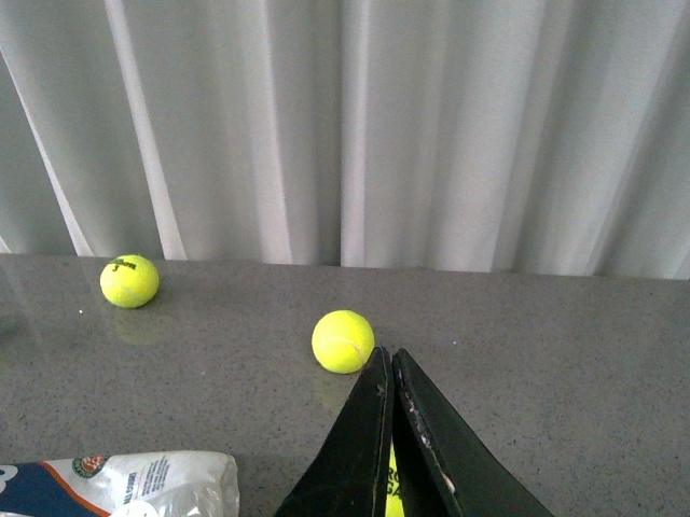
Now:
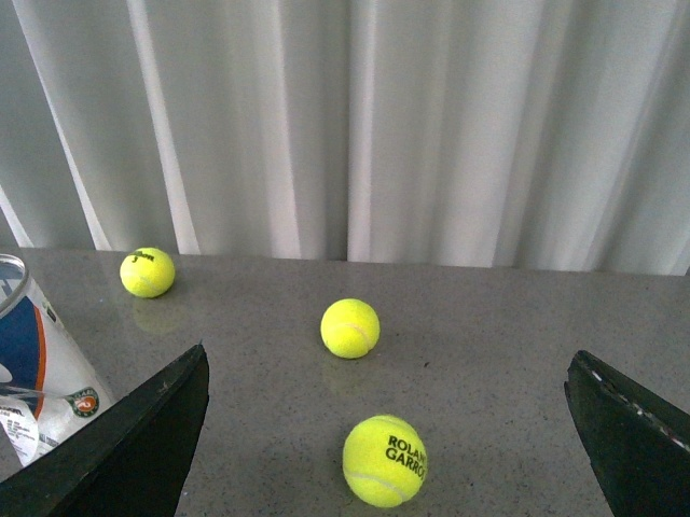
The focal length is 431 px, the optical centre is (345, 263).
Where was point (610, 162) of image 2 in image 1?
[614, 163]
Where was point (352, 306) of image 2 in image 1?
[345, 318]
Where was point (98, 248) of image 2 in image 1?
[79, 253]
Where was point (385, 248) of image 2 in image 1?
[380, 252]
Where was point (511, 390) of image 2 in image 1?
[513, 406]
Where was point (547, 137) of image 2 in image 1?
[548, 137]
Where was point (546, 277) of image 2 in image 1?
[546, 282]
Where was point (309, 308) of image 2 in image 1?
[301, 318]
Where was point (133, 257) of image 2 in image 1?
[113, 266]
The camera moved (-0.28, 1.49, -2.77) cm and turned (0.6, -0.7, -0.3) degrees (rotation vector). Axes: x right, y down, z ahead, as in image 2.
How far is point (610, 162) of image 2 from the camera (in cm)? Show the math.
Same point in image 1: (614, 163)
Lens distortion: small
Corrected for the turn = (614, 163) rotated by (-0.6, 0.7, 0.3) degrees = (621, 168)
Disparity in x = 621 - 610 = 11 px
Pixels from centre = 621 - 345 = 276 px
Depth = (focal length * move right - pixels from centre * move ahead) / disparity = (431 * (-0.28) - 276 * (-2.77)) / 11 = (-120.68 - (-764.52)) / 11 = 643.84 / 11 = 58.5 cm
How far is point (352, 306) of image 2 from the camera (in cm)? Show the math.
Same point in image 1: (345, 318)
Lens distortion: small
Corrected for the turn = (345, 318) rotated by (-0.6, 0.7, 0.3) degrees = (350, 323)
Disparity in y = 323 - 306 = 17 px
Pixels from centre = 323 - 263 = 60 px
Depth = (focal length * move down - pixels from centre * move ahead) / disparity = (431 * 1.49 - 60 * (-2.77)) / 17 = (642.19 - (-166.2)) / 17 = 808.39 / 17 = 47.6 cm
